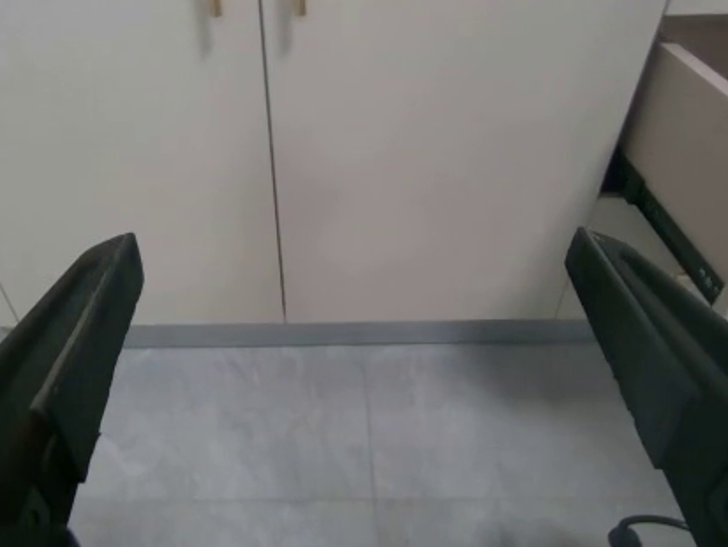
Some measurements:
Depth of pixel (x=566, y=115) from the viewer? (Unit: mm) ~669 mm
Please tell me the depth of pixel (x=73, y=152) as seen from the camera. (Unit: mm) ~646 mm
Is pixel (x=231, y=78) at a shallower depth than pixel (x=231, y=419)? Answer yes or no. yes
From the camera, how far is pixel (x=453, y=9)? (Unit: mm) ~574 mm
Find which of pixel (x=390, y=230) and pixel (x=559, y=357) lies farther from the camera. pixel (x=559, y=357)
